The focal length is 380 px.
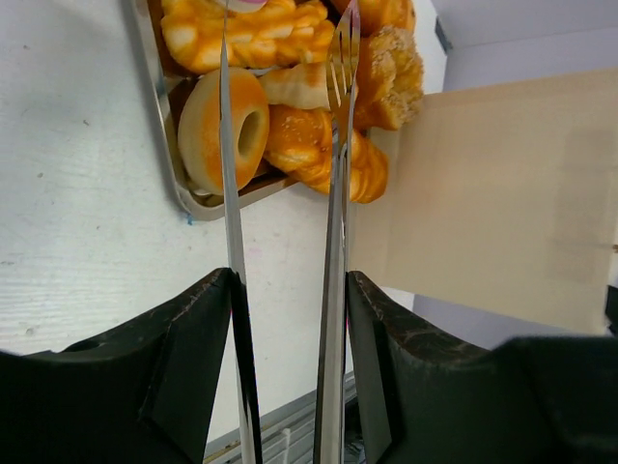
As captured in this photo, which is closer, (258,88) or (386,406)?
(386,406)

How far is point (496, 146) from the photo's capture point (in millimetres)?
441

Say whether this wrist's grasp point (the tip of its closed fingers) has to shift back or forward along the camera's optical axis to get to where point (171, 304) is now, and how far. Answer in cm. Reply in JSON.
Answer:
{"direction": "back", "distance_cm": 4.3}

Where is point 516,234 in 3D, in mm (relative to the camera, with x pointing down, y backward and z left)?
(-1, -419, -239)

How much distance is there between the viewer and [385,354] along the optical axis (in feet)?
0.251

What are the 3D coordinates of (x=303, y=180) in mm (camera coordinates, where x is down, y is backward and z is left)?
(-56, -387, -2)

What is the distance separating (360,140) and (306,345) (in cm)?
26.9

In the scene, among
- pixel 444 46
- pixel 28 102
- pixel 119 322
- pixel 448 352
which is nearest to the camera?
pixel 448 352

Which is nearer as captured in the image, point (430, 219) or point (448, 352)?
point (448, 352)

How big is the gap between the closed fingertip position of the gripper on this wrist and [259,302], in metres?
0.263

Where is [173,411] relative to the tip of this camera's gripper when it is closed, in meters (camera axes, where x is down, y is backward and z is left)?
(0.022, 0.066, 0.023)

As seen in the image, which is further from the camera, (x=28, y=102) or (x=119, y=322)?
(x=119, y=322)

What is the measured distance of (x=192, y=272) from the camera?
325 mm

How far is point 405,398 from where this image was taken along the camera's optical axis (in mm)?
61

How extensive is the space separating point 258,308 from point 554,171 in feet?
1.159

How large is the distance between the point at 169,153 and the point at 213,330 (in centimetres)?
19.6

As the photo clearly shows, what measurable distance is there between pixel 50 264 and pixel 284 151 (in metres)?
0.206

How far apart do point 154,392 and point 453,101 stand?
19.47 inches

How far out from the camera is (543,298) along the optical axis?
0.394 metres

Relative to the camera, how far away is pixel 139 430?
2.68 inches

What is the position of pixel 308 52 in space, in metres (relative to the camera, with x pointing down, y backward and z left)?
(-0.186, -0.383, -0.007)

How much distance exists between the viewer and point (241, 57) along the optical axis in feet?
1.028

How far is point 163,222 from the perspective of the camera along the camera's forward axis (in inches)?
11.59

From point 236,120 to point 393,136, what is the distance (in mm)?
302

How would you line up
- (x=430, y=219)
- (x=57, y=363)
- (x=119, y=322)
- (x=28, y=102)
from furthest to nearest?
1. (x=430, y=219)
2. (x=119, y=322)
3. (x=28, y=102)
4. (x=57, y=363)

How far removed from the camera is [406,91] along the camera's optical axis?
1.491ft

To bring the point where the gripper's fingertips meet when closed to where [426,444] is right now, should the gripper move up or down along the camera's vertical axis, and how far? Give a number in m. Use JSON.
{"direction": "down", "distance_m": 0.017}
